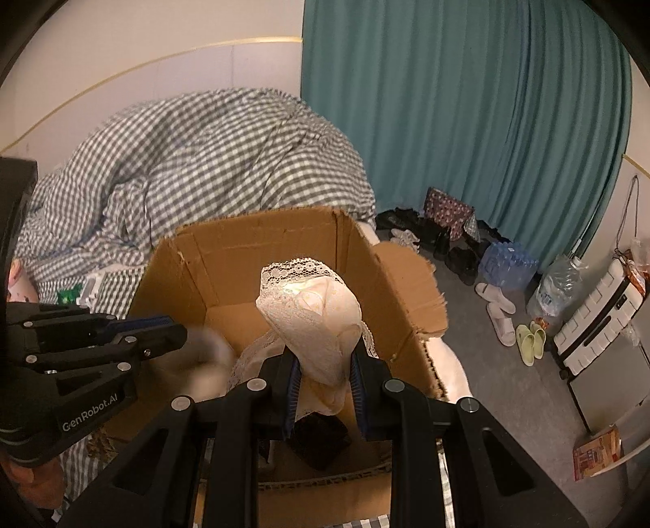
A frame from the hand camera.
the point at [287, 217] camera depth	297 millimeters.
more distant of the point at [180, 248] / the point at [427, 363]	The point at [180, 248].
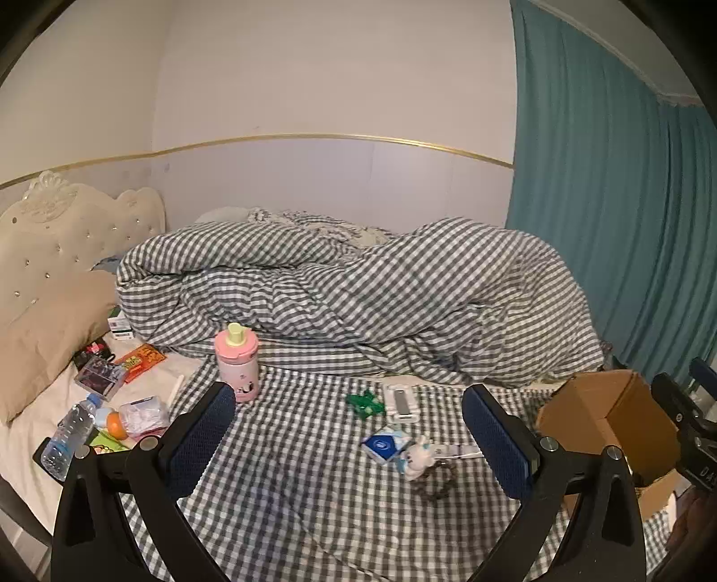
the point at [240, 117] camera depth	1112 millimeters.
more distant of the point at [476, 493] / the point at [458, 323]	The point at [458, 323].
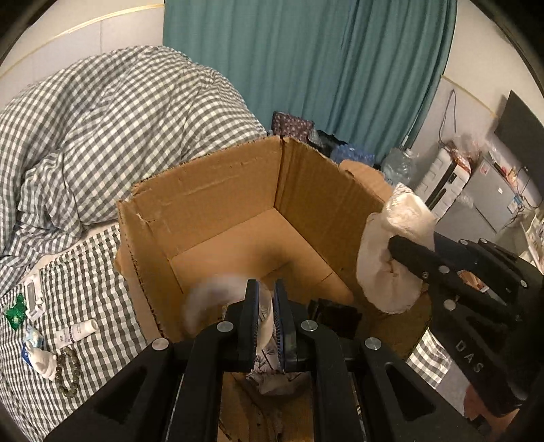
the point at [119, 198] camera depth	291 millimeters.
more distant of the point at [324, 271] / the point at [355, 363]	The point at [324, 271].
